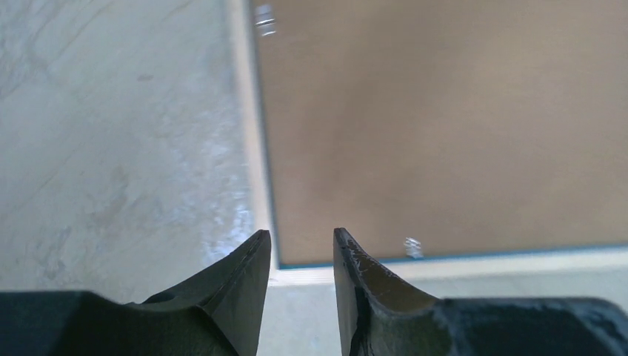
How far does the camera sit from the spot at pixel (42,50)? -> 0.276 meters
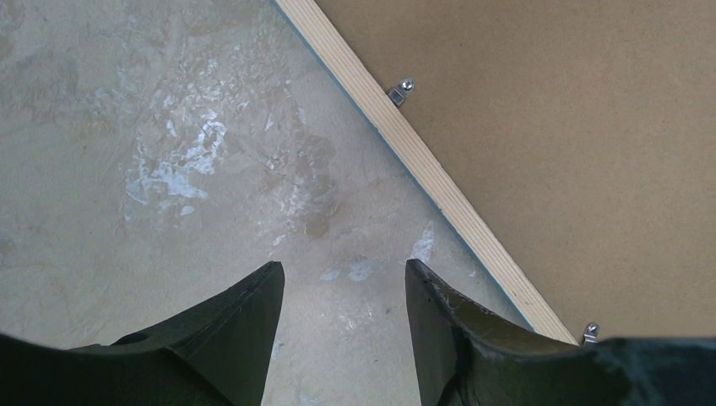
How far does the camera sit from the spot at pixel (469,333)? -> 0.075 meters
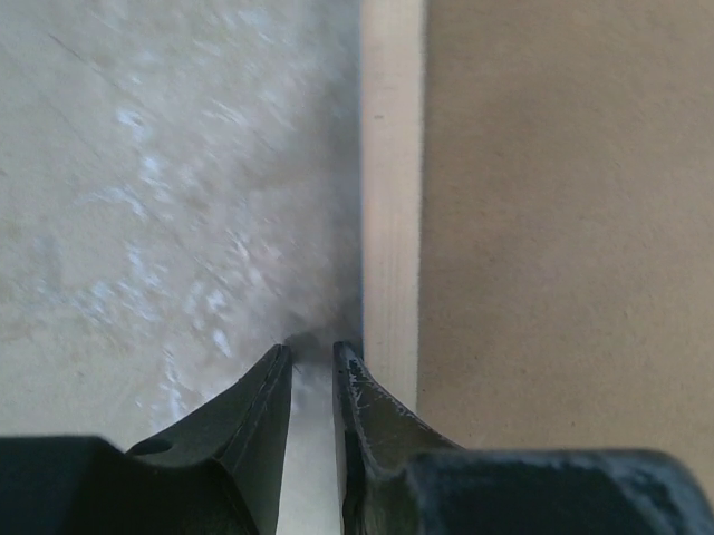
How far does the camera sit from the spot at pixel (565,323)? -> 0.149 meters
